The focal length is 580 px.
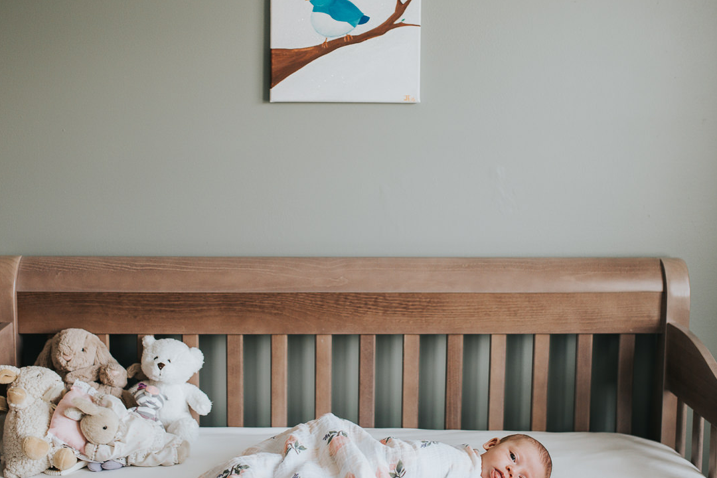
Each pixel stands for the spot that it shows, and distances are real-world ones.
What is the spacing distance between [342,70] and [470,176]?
1.42 feet

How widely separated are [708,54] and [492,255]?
0.76 metres

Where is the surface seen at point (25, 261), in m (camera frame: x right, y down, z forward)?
(-0.83, 0.05, 1.44)

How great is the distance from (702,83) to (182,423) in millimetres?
1577

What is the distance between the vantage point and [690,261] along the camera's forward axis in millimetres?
1567

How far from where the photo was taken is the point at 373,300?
1.47m

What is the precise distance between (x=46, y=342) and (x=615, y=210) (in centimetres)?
150

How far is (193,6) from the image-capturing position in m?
1.45

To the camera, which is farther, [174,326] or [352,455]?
[174,326]

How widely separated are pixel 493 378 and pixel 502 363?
0.14 feet

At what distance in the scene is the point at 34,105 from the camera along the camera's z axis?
1465 millimetres

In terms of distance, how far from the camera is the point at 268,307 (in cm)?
146

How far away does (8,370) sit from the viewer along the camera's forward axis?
4.34ft

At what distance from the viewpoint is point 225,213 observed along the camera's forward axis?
1.52m

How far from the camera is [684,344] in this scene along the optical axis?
1418 mm

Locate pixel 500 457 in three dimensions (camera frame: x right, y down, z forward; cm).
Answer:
(30, 47, 127)

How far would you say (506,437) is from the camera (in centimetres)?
137

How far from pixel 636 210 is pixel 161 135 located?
126 cm

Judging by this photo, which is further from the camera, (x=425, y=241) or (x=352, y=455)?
(x=425, y=241)

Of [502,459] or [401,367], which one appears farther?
[401,367]

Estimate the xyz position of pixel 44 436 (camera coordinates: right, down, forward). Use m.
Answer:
(-0.69, 0.43, 1.27)
